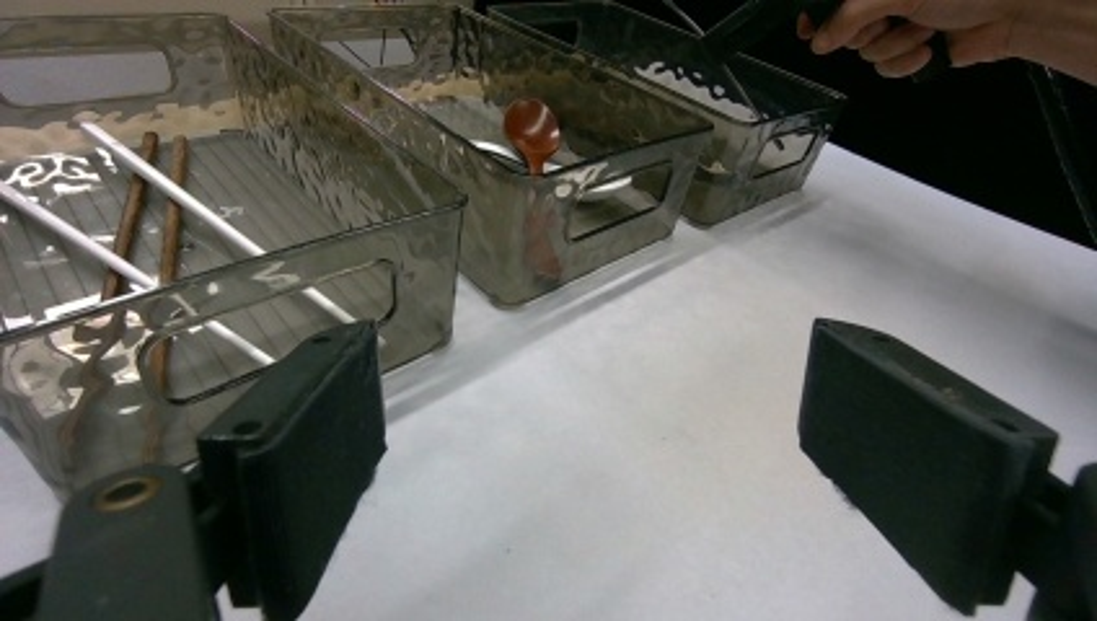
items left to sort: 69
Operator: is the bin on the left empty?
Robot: no, there are sticks in it
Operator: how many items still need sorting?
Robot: there are 69 items left to sort.
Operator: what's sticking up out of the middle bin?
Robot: it's a reddish-brown spoon.
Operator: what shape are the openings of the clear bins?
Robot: rectangular with rounded corners
Operator: What's the brown wooden spoon at x=531, y=128's width? No need to be exact. Reply in plain English.
Robot: Measured across, the brown wooden spoon at x=531, y=128 comes to 4 cm.
